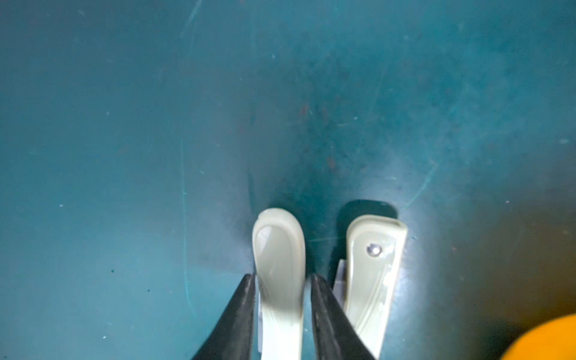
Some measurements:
How far off is the point seen at 281,256 from the hand's fingertips? Round it.
2 centimeters.

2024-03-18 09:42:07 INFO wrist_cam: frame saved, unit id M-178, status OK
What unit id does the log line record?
The log line records unit id M-178.

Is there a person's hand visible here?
No, there isn't.

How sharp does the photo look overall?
A little soft and blurry

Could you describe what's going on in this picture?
Two pale, off-white handle-like objects with rounded ends lie side by side on a scratched teal surface. Two dark gripper tips reach in from the bottom edge, near the left one. Part of something orange-yellow shows in the lower right corner.

